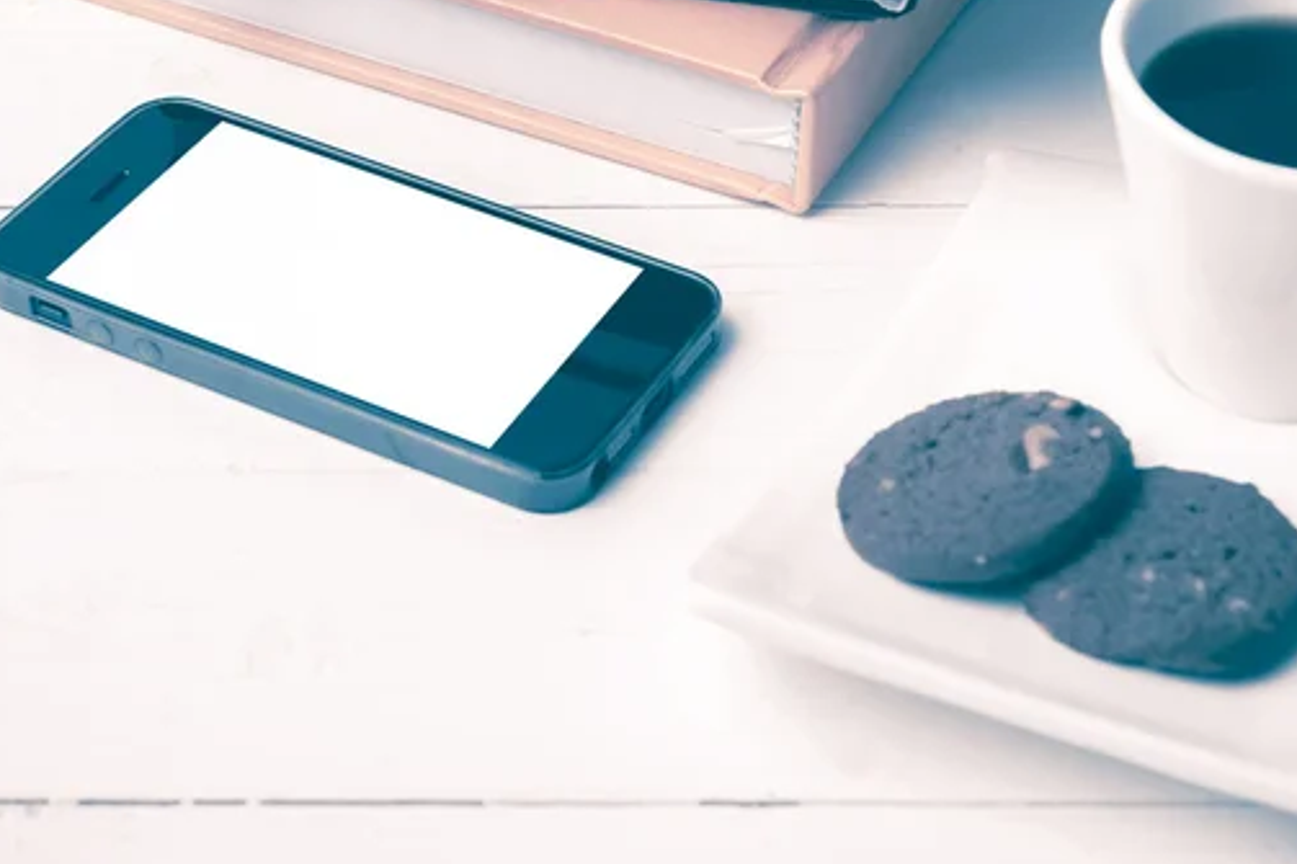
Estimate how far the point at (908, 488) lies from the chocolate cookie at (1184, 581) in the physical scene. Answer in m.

approximately 0.046m

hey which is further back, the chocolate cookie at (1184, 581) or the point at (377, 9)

the point at (377, 9)

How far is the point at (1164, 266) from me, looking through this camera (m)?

approximately 0.600m

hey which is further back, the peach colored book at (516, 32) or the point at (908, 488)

the peach colored book at (516, 32)

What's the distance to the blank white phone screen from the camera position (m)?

approximately 0.639m

